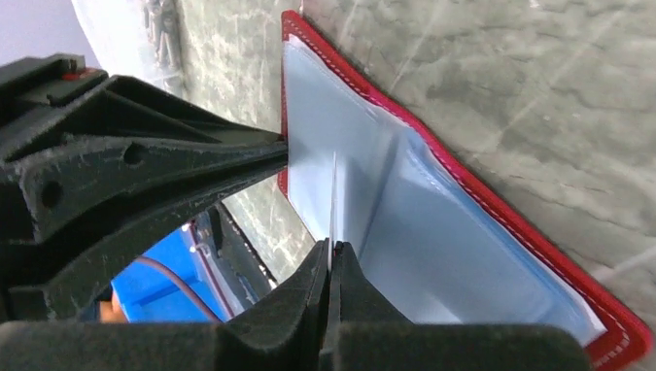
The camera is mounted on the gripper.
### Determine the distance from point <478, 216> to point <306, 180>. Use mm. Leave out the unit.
98

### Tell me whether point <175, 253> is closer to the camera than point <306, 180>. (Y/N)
N

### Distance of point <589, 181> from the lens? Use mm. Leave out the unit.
89

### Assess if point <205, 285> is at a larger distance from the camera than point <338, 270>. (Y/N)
Y

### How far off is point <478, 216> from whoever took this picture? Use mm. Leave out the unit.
117

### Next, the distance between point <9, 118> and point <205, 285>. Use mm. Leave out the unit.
516

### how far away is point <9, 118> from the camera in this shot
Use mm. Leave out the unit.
143

